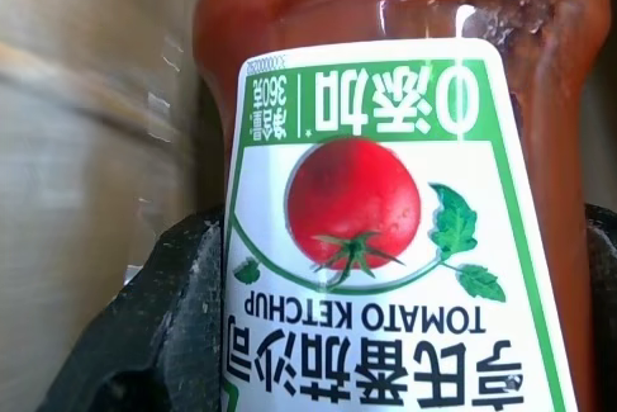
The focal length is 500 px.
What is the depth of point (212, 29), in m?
0.076
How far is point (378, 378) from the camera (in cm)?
6.1
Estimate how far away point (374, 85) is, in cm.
6.3
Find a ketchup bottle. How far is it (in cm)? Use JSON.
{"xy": [400, 28], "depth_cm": 6.3}
